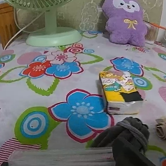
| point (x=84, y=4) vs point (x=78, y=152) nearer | point (x=78, y=152) |
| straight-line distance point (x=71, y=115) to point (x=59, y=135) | 35 mm |
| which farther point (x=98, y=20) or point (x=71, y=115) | point (x=98, y=20) |
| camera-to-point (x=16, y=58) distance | 338 mm |
